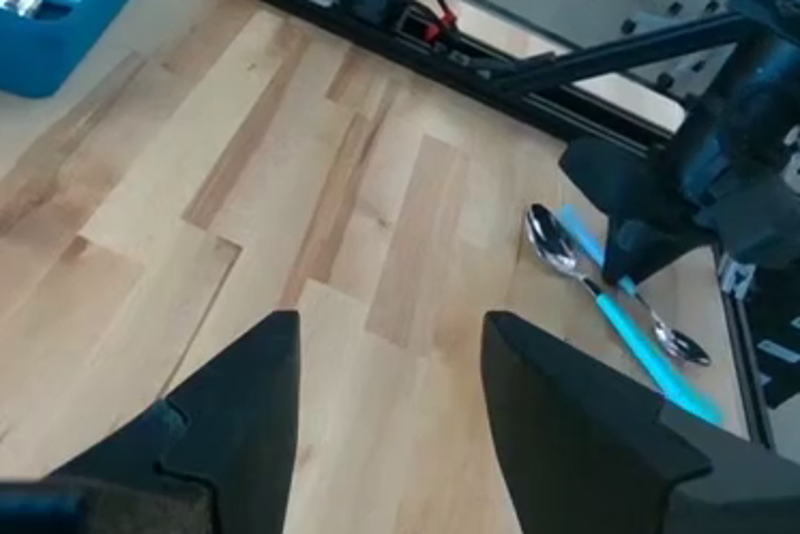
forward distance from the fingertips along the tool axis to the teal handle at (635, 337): 33 cm
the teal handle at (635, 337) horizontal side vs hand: right
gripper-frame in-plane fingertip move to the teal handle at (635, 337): right by 20 cm, then down by 19 cm
